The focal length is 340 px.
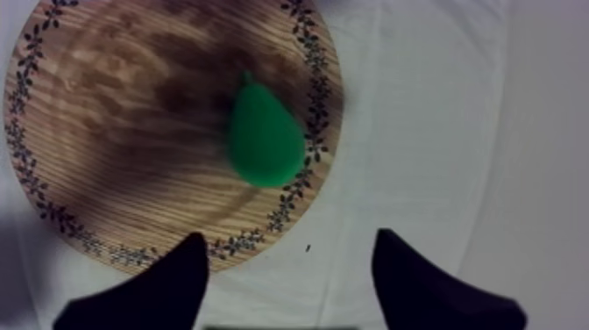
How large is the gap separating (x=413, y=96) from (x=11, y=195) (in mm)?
406

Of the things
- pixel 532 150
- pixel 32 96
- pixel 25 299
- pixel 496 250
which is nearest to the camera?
pixel 32 96

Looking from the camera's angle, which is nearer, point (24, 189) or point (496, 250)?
point (24, 189)

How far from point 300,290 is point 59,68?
321mm

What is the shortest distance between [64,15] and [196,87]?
135mm

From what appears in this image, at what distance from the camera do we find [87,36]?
0.22 metres

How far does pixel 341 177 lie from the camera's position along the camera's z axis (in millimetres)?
330

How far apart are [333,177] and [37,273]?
0.32 meters

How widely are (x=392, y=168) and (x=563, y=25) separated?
283 millimetres

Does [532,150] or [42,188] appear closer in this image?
[42,188]

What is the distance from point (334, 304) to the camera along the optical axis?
1.235 feet

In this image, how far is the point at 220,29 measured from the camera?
0.844ft

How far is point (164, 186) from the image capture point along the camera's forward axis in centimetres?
27.6

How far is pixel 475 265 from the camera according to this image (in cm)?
41.9

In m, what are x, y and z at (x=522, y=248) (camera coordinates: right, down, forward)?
(0.276, 0.104, 0.357)

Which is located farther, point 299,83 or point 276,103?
point 299,83

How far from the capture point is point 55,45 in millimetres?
211

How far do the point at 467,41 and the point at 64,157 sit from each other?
42.3 cm

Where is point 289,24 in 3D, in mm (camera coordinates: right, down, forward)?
(-12, -120, 270)

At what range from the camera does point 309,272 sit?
351 millimetres

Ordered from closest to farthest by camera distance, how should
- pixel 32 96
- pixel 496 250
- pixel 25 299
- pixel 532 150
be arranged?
pixel 32 96, pixel 25 299, pixel 532 150, pixel 496 250

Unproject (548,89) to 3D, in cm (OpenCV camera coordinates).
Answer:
(29.5, -9.3, 32.7)

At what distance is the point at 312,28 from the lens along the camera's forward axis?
0.28m
